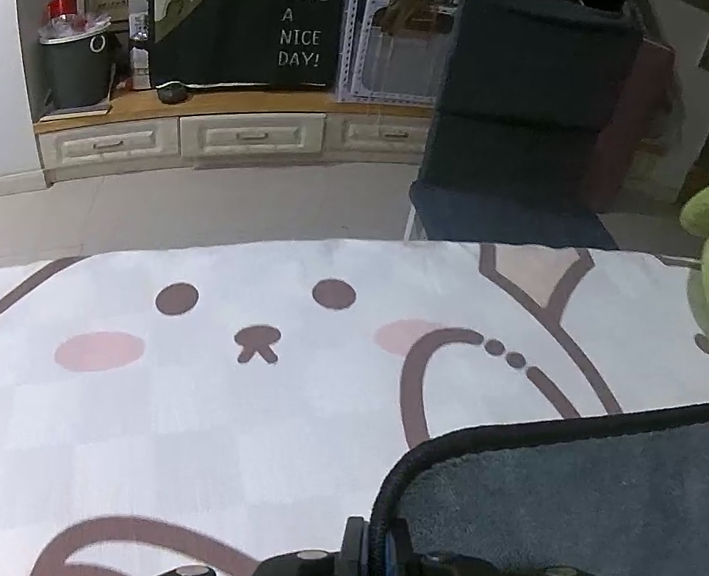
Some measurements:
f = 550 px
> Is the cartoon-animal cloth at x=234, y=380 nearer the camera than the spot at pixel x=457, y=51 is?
Yes
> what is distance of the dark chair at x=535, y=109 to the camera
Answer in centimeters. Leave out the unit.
96.6
